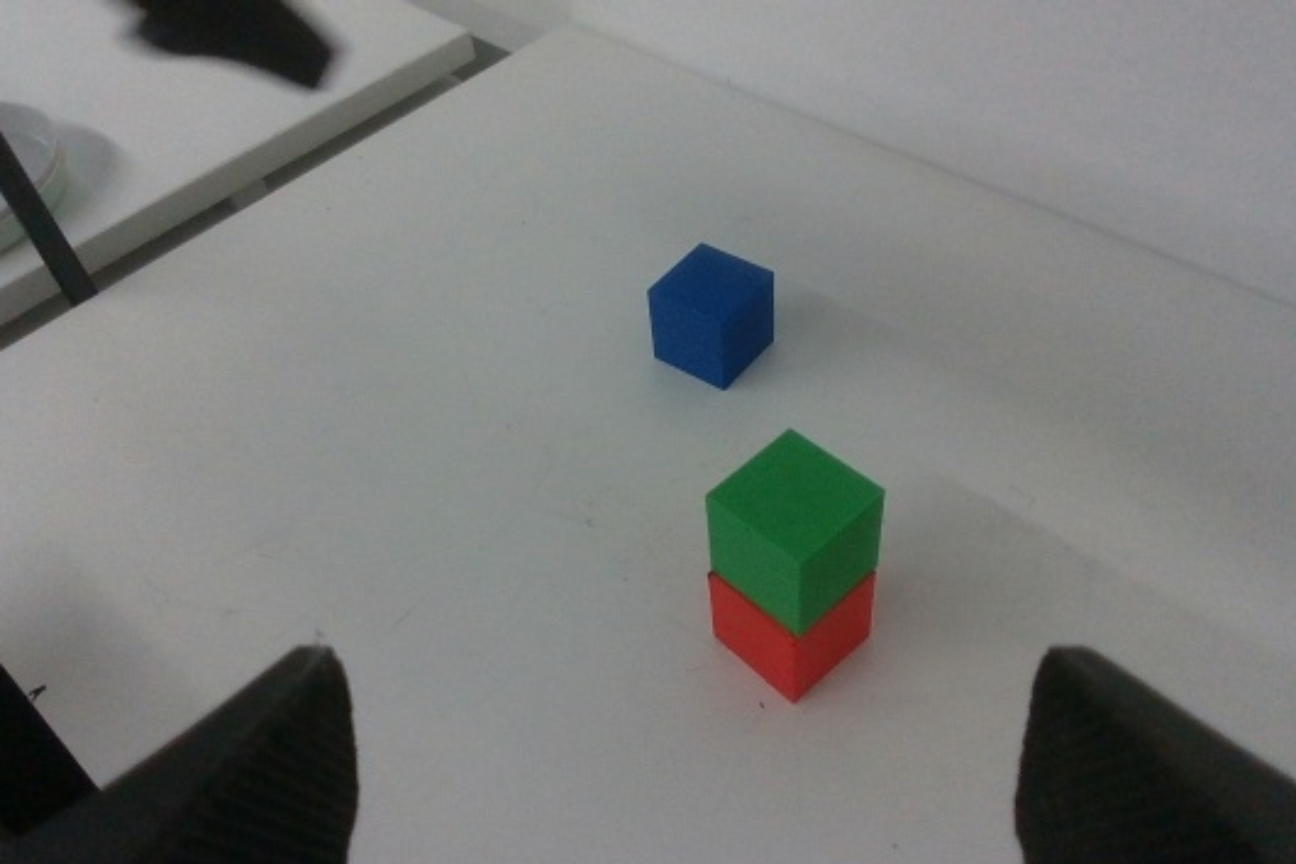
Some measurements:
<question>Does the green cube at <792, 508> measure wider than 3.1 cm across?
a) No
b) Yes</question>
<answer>b</answer>
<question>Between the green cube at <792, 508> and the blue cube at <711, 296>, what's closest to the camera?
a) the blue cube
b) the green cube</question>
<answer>b</answer>
